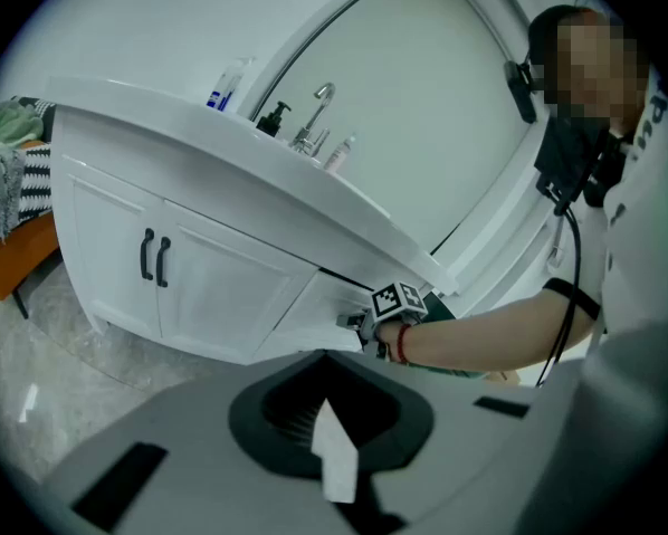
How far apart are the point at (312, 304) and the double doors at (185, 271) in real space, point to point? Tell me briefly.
roughly 10.8 inches
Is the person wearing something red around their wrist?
Yes, there is a red band around the person's wrist.
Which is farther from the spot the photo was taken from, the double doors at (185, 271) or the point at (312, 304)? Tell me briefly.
The point at (312, 304) is deeper.
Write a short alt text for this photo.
A wide-angle view of a person reaching beside a white bathroom vanity with a tap, bottles and a large mirror above it.
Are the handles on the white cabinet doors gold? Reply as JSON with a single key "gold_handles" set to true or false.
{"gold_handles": false}
